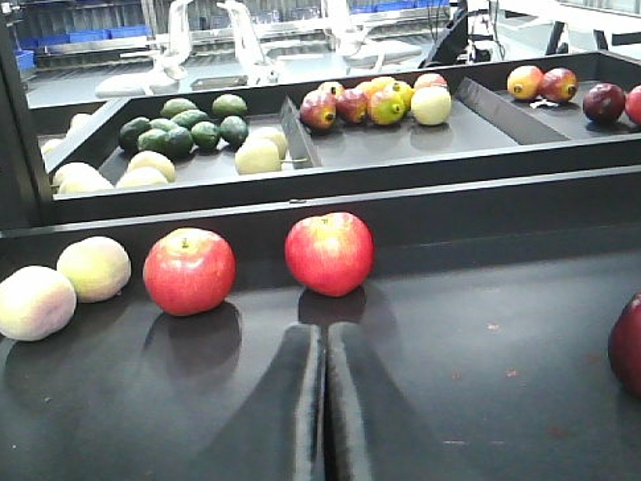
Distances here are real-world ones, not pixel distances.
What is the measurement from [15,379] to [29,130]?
36.1 cm

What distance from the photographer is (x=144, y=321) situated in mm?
733

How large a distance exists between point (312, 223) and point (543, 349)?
10.80 inches

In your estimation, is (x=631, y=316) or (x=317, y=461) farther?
(x=631, y=316)

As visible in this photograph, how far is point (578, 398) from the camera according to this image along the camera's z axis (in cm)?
54.2

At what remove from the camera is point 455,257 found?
0.80 m

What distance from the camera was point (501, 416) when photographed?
53.0 centimetres

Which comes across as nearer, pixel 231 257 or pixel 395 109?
pixel 231 257

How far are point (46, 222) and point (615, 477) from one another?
74.0 cm

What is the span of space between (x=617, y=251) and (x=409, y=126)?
0.67 m

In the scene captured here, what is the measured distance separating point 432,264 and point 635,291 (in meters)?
0.22

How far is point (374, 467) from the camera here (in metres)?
0.07

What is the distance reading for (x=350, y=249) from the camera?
0.71 meters

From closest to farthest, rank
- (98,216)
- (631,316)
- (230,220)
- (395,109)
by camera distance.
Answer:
(631,316), (230,220), (98,216), (395,109)

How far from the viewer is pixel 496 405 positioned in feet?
1.78

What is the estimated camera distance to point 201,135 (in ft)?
4.32

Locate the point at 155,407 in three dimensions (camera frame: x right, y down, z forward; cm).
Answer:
(-14.6, 14.8, 58.9)

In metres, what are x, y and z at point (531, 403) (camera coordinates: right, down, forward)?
(0.171, 0.133, 0.541)

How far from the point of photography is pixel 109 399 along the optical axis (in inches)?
23.85

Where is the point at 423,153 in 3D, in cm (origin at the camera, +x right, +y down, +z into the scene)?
(18.7, -15.8, 118.6)

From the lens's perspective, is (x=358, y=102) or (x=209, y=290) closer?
(x=209, y=290)

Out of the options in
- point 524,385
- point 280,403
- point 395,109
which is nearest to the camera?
point 280,403

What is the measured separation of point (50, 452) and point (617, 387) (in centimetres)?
46.7
